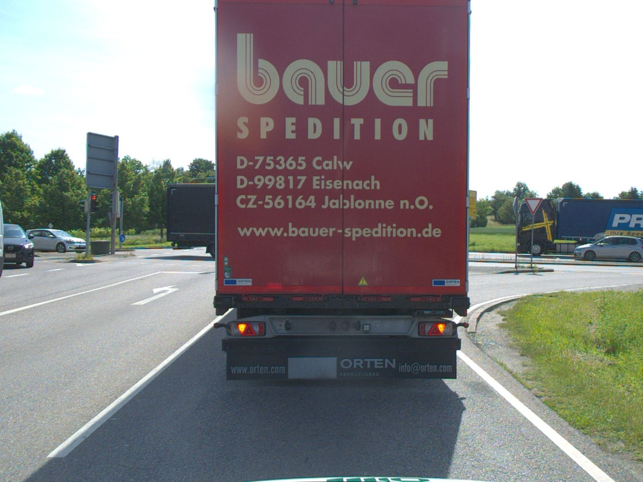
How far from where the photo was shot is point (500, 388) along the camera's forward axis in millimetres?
6551

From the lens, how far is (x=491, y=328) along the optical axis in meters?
11.2

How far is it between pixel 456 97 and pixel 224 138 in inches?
91.6

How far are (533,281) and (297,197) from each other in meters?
18.7

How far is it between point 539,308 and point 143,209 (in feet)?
217

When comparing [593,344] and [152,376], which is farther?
[593,344]

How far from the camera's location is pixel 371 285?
6459mm

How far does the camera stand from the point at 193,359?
797 cm

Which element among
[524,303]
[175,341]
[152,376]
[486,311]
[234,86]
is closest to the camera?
[234,86]

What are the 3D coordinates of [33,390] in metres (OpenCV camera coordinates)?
(-2.80, 1.39, 6.44)

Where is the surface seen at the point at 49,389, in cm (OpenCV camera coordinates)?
(-263, 137, 639)

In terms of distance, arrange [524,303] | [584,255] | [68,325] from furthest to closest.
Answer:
[584,255] > [524,303] > [68,325]

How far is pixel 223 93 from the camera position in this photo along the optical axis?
644 cm

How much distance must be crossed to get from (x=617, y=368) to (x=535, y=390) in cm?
187

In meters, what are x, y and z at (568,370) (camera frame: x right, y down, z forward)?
(2.83, 1.42, 7.35)

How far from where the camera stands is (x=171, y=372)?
23.7ft

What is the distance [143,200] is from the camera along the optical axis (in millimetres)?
75252

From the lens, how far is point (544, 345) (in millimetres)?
9094

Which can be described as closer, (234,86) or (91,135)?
(234,86)

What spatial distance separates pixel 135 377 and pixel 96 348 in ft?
6.88

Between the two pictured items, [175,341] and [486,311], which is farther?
[486,311]

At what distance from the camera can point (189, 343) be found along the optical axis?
29.9 feet

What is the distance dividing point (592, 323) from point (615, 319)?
110 cm
